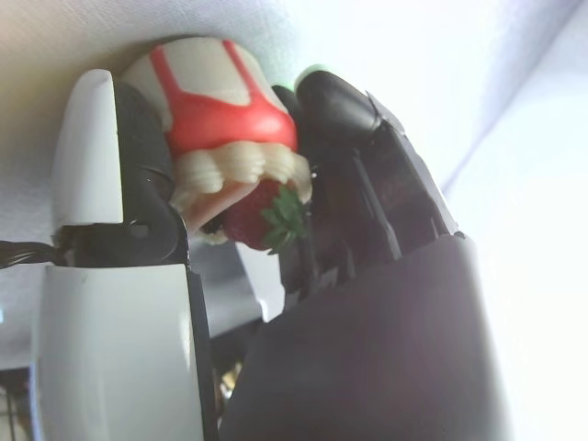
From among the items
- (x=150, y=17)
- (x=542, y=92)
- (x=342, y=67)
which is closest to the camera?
(x=150, y=17)

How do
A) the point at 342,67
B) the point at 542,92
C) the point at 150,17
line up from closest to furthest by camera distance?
the point at 150,17 → the point at 342,67 → the point at 542,92

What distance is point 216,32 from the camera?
0.105 meters

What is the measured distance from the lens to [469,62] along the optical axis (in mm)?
184

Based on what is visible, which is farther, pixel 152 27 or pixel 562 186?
pixel 562 186

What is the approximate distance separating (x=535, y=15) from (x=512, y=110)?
0.333 feet

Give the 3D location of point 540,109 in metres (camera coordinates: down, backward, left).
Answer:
(-0.098, -0.235, -0.178)

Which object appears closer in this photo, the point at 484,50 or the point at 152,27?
the point at 152,27

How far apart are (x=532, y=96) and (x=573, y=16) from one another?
2.29 inches

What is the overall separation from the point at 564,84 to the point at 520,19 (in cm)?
7.3

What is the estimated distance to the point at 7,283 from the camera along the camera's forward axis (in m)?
0.191

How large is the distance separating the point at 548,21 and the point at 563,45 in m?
0.031

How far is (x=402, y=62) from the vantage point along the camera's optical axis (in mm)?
158

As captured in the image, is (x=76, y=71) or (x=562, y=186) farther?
(x=562, y=186)

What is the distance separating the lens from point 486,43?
175mm

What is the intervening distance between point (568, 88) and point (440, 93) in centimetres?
9.5

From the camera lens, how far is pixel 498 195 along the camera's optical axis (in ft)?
1.081

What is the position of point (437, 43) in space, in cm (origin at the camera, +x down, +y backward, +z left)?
(-10.1, -15.8, -6.5)

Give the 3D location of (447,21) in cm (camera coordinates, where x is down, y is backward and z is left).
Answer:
(-10.5, -14.8, -6.6)

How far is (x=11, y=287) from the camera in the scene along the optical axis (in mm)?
197

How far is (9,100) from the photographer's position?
95 mm

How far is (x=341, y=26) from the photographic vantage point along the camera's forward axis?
0.409 feet

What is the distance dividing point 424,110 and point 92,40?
0.192 m
